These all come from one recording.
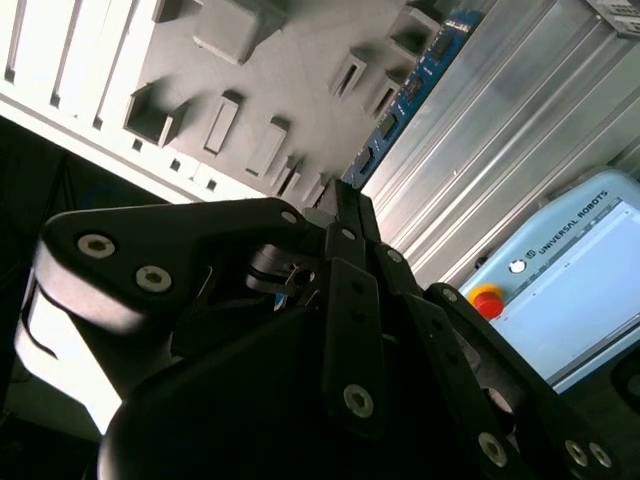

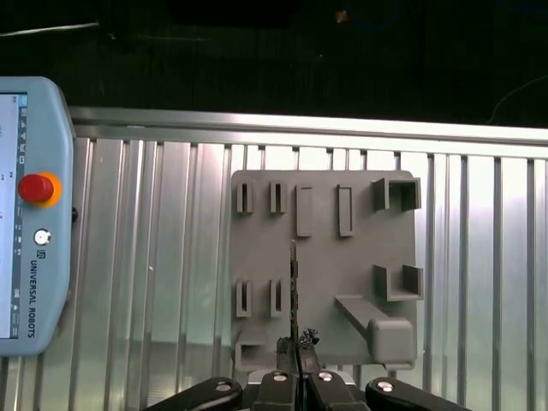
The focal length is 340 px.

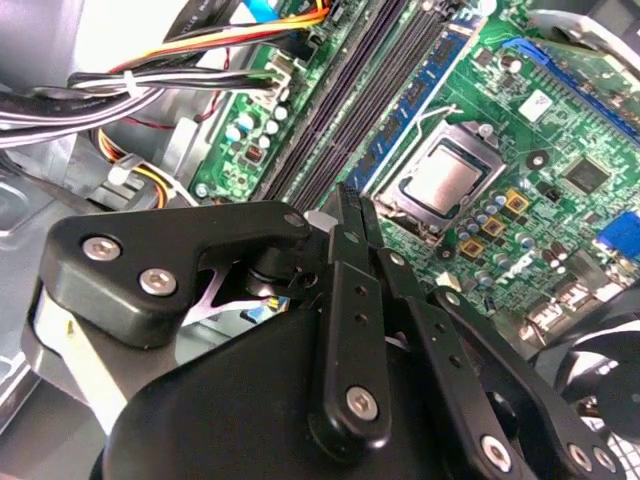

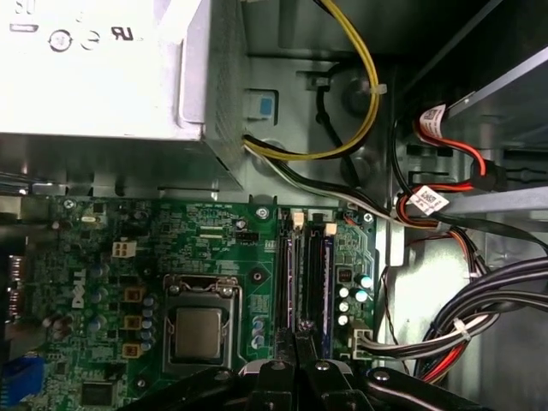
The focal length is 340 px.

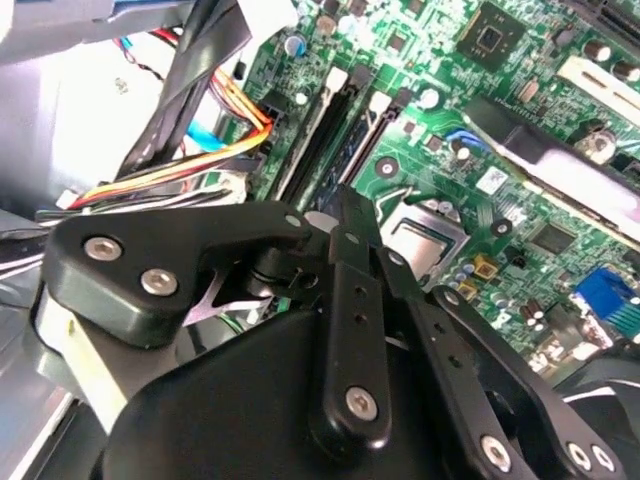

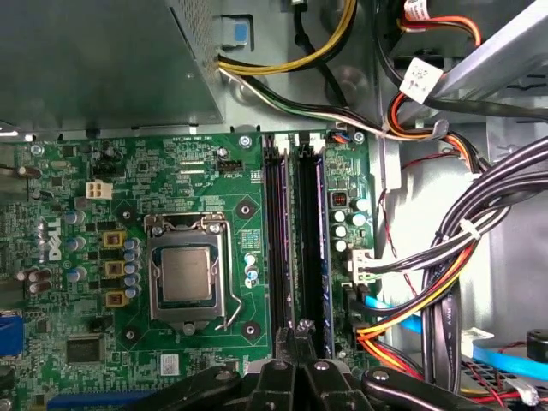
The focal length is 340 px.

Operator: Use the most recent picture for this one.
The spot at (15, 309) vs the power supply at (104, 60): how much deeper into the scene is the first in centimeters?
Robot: 7.6 centimetres.
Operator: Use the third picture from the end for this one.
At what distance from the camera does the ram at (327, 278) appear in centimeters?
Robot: 21.6 centimetres.
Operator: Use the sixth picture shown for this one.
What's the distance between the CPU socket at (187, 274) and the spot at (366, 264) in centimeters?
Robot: 10.6 centimetres.
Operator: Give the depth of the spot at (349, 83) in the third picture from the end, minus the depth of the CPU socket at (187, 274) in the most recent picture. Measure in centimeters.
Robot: 4.1 centimetres.
